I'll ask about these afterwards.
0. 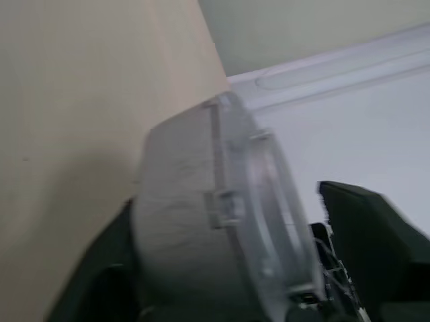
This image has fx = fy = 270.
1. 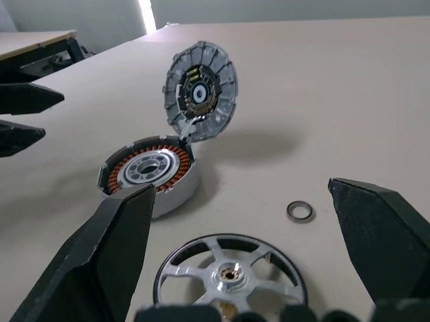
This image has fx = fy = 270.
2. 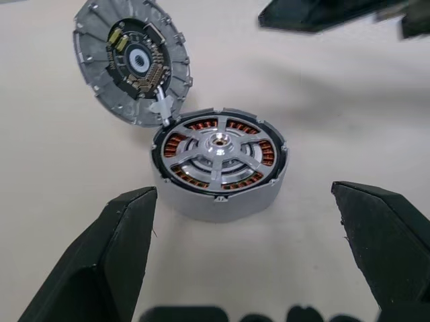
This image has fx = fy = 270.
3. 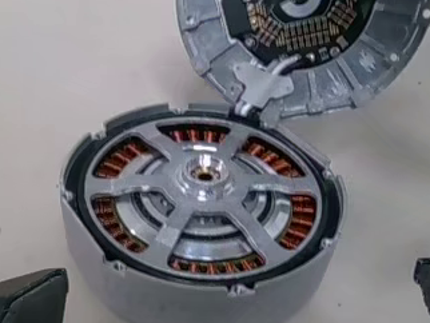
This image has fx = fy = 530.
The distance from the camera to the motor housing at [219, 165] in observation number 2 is 156 millimetres.
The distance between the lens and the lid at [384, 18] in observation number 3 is 183 millimetres.
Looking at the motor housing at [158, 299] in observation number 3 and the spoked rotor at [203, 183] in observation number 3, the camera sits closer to the motor housing.
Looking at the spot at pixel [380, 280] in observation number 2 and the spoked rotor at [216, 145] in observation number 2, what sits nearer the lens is the spot at pixel [380, 280] in observation number 2.
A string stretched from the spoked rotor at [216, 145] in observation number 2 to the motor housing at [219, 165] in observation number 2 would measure 16 millimetres.
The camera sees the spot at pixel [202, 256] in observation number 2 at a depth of 138 millimetres.
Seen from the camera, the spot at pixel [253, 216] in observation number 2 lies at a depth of 157 millimetres.
